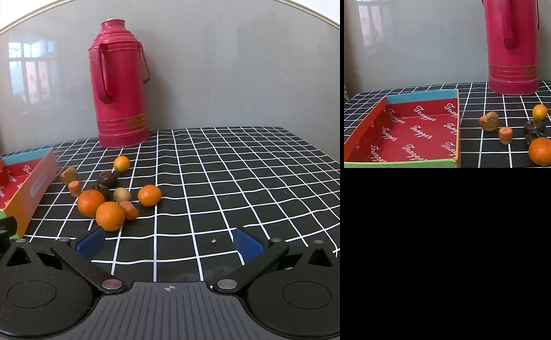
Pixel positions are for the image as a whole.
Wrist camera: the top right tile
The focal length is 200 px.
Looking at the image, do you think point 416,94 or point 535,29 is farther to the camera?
point 535,29

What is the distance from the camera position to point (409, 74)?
69.1 centimetres

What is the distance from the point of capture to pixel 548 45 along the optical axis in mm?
570

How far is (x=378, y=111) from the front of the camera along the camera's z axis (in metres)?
0.379

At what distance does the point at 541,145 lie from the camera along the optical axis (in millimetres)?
227

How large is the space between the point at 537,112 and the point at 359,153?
328 millimetres

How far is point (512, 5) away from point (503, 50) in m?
0.118

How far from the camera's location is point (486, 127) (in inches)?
13.12

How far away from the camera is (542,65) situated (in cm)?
59.0

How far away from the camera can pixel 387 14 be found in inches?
25.60

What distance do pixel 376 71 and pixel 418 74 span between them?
17.4 cm

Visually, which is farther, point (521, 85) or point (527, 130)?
point (521, 85)

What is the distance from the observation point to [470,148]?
0.301 metres

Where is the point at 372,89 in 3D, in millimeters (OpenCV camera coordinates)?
(-297, 14, 741)

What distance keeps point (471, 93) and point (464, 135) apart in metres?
0.219

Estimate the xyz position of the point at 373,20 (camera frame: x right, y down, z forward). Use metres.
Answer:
(-0.270, -0.247, 0.664)

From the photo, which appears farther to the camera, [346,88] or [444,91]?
[346,88]
